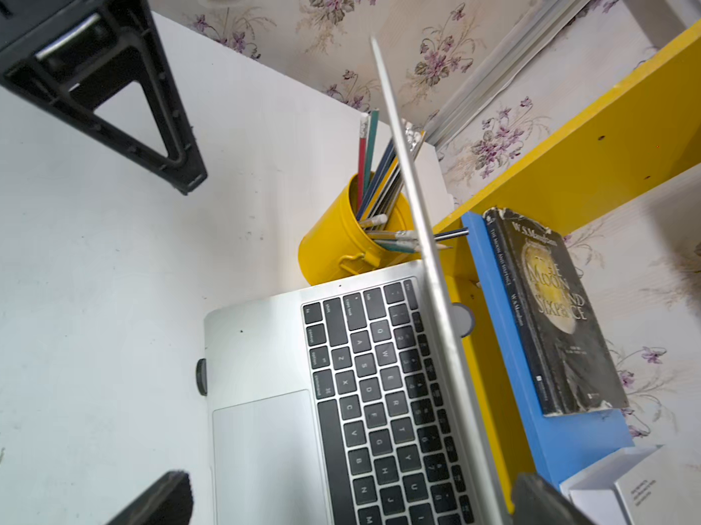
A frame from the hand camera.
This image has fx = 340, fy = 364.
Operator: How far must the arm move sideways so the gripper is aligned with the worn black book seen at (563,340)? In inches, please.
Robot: Right: 9.1 inches
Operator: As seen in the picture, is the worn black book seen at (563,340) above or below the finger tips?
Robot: Above
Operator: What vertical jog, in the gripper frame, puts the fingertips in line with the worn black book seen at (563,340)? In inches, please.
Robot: Down: 4.4 inches
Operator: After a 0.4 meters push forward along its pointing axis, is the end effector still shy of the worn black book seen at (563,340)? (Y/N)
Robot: N
